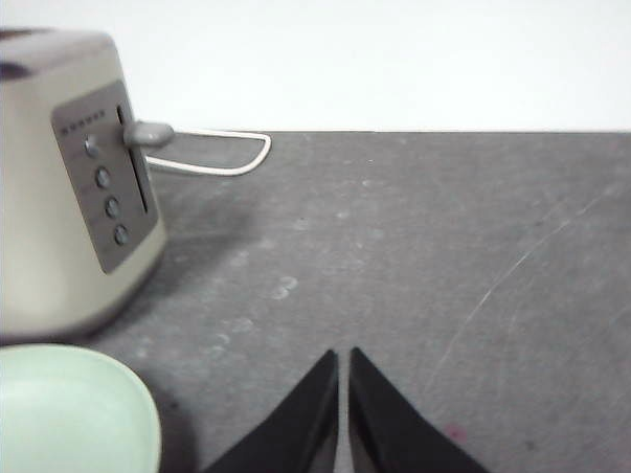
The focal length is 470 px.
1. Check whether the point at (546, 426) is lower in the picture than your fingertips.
Yep.
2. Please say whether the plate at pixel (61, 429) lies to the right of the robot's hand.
nope
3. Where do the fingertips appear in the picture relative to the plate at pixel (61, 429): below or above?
Above.
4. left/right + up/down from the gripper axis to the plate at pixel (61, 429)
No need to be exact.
Left 15 cm; down 11 cm.
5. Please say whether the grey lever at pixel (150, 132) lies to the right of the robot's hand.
nope
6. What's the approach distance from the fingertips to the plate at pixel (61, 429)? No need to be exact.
10 cm.
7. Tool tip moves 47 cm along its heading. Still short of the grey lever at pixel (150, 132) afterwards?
nope
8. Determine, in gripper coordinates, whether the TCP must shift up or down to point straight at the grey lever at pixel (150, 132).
Up.
